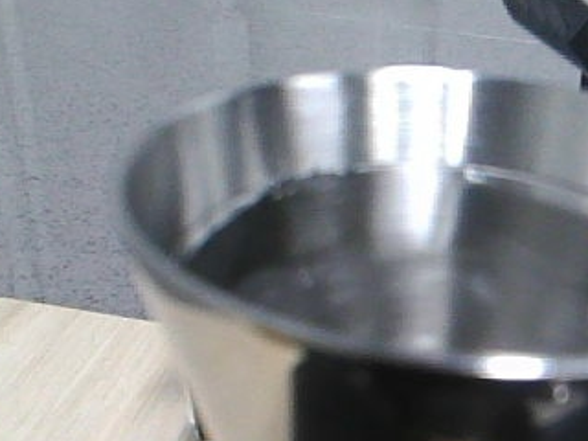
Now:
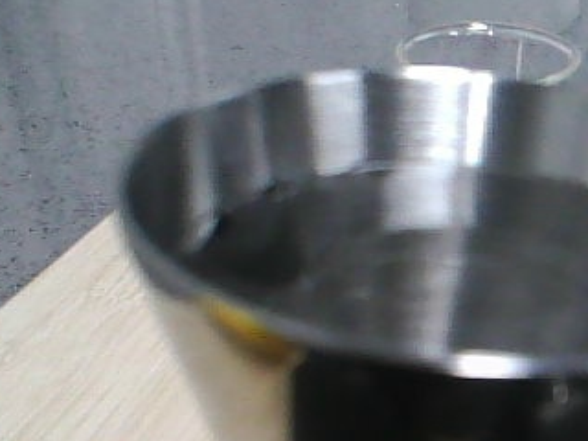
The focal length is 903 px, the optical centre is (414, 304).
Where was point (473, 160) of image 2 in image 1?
moved
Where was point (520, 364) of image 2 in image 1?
moved
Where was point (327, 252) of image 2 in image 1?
moved
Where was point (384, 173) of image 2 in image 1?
moved
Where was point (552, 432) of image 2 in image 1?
on the gripper
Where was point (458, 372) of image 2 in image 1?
moved
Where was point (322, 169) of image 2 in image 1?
moved
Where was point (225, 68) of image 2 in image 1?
[16, 206]
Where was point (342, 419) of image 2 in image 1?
on the gripper
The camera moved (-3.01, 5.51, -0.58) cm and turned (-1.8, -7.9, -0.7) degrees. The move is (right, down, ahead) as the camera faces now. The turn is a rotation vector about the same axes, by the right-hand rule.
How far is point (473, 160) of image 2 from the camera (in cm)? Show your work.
Same point in image 1: it moved, so can't triangulate
Depth by eye ~ 8.4 cm
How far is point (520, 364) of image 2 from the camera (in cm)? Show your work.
Same point in image 1: it moved, so can't triangulate
Depth by eye ~ 4.2 cm
